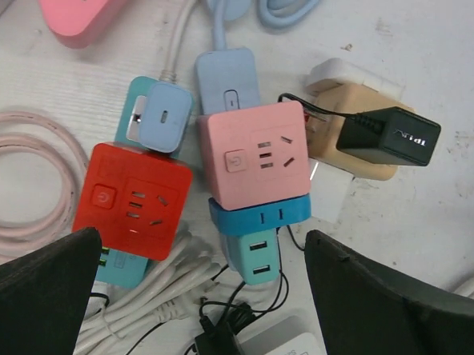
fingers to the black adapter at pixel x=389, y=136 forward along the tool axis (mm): 66
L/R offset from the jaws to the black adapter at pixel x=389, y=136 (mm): 102 right
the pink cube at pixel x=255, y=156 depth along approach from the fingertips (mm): 69
